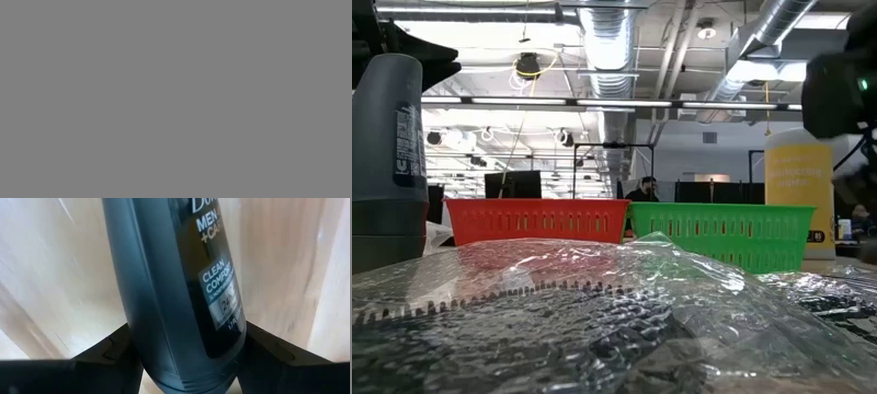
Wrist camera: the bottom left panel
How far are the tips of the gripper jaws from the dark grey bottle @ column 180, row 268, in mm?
58
